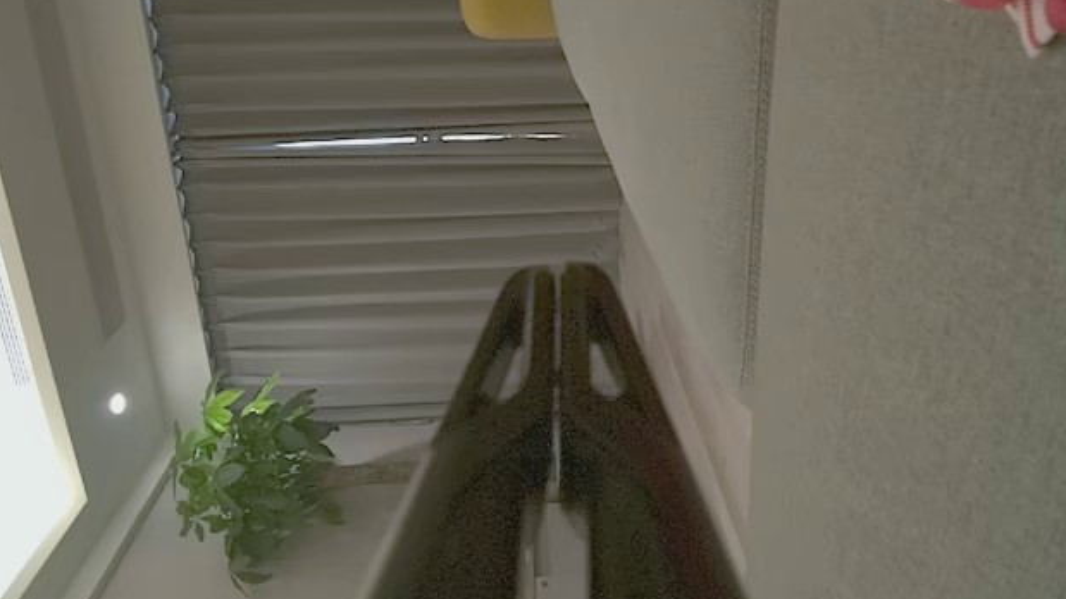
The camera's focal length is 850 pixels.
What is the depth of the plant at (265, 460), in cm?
347.5
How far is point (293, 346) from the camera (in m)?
4.132
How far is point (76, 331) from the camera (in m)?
3.492
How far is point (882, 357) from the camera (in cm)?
25.9
